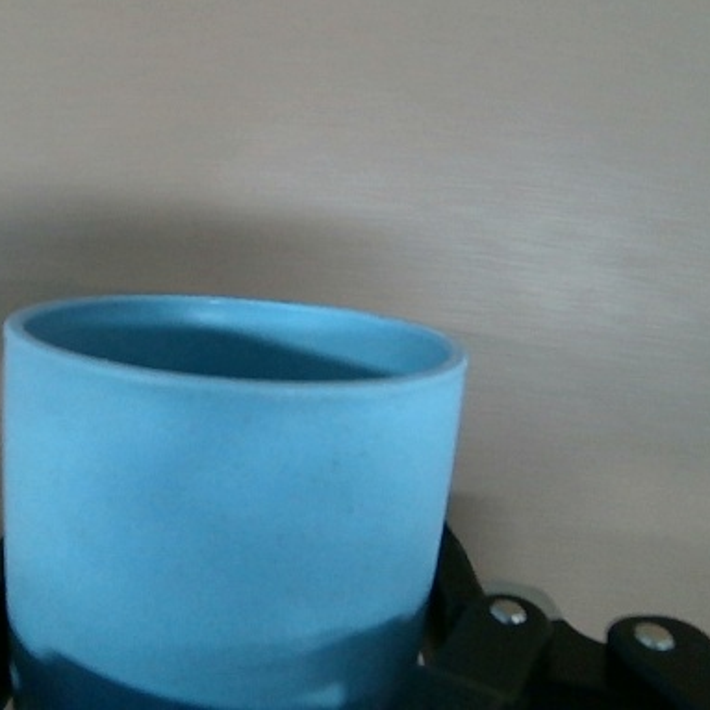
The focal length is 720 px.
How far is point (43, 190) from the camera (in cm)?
16.0
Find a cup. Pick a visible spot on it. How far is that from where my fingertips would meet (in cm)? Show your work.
Where the fingertips would meet: at (231, 529), depth ≈ 16.4 cm
Cup: at (227, 468), depth ≈ 8.6 cm
Ahead = object depth - fingertip depth = 8.6 - 16.4 = -7.8 cm
Right of the fingertips ≈ 0.5 cm
Down from the fingertips ≈ -3.6 cm
Distance = sqrt(ahead^2 + right^2 + down^2) = sqrt((-7.8)^2 + 0.5^2 + (-3.6)^2) = 8.6 cm
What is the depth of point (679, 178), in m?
0.156
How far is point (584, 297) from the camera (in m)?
0.156
